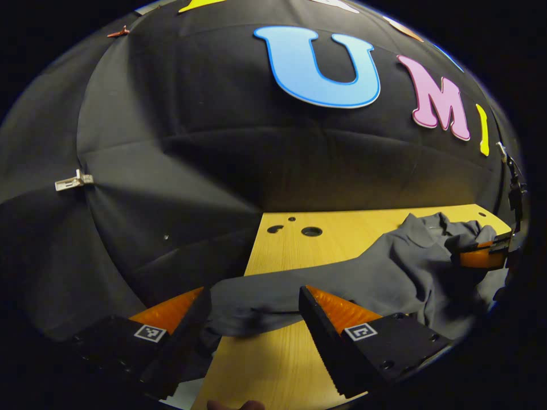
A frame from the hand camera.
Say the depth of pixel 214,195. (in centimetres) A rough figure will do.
51

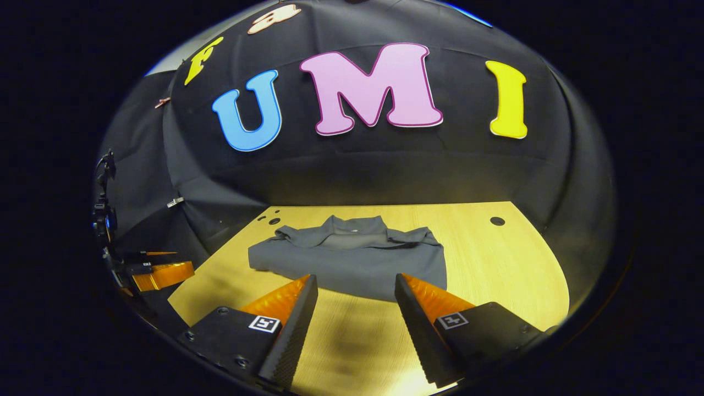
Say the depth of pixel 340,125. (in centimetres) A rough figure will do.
46

